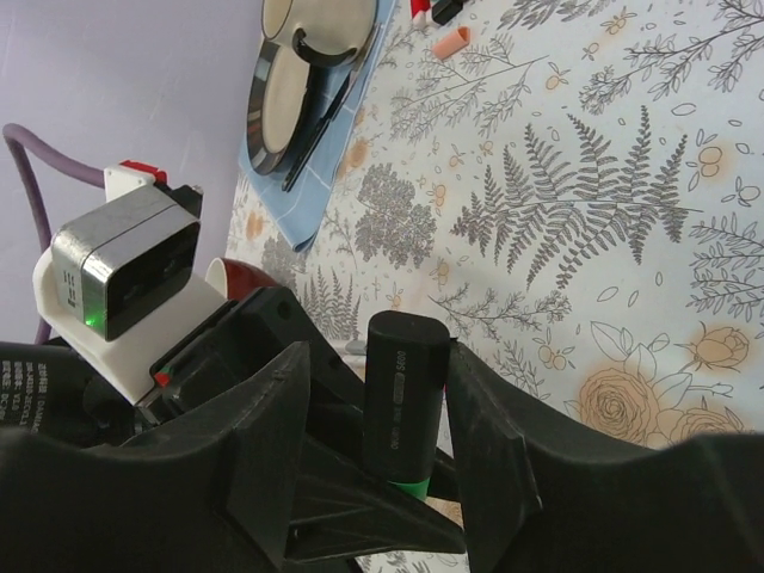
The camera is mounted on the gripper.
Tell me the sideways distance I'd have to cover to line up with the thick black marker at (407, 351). Roughly 0.4 inches to the right.
